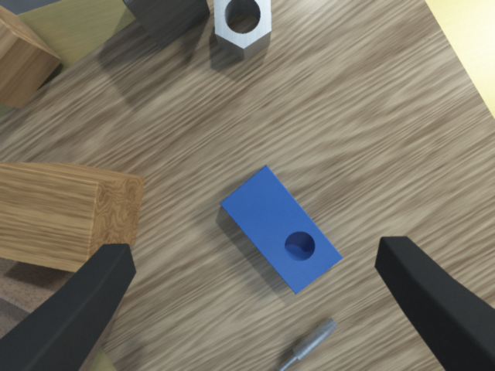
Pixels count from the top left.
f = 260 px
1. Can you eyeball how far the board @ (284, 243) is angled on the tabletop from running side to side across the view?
50°
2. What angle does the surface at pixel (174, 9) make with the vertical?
0°
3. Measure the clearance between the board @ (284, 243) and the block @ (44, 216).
0.05 m
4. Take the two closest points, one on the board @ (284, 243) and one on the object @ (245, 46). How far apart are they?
0.07 m
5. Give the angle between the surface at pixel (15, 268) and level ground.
90°
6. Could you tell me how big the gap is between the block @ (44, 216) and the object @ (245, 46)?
0.10 m
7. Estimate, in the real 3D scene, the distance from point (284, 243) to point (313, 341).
0.07 m
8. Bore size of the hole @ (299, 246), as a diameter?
0.02 m
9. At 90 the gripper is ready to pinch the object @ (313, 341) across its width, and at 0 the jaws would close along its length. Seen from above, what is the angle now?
43°
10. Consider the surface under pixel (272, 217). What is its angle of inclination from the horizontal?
0°
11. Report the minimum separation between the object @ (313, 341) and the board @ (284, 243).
0.03 m
